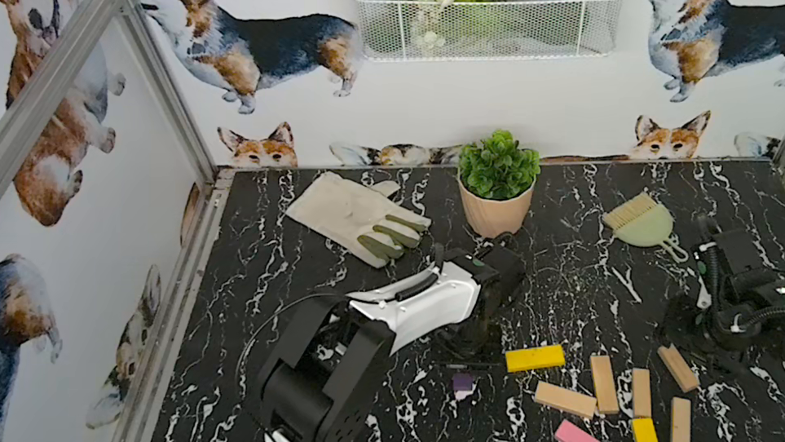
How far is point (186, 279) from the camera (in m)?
1.099
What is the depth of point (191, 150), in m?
1.184
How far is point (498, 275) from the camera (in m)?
0.732
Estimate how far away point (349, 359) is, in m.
0.532
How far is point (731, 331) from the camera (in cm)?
60.8
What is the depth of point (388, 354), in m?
0.541
